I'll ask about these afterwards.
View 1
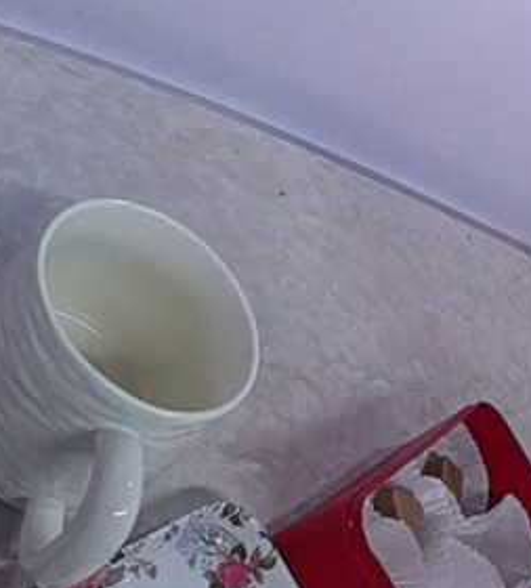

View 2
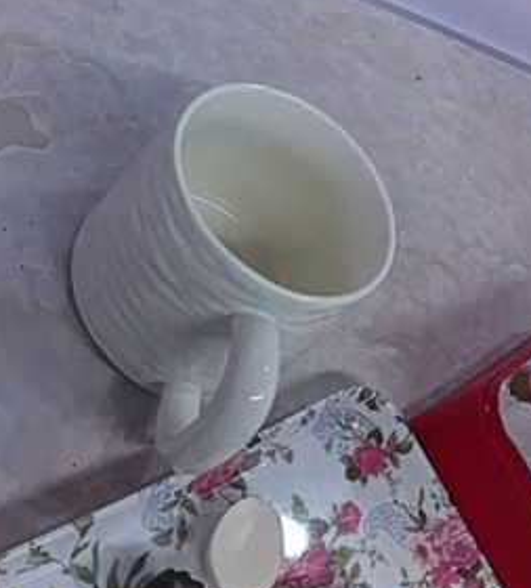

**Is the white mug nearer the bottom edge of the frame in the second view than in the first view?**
no

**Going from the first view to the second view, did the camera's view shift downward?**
yes

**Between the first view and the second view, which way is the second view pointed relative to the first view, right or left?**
left

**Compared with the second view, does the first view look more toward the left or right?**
right

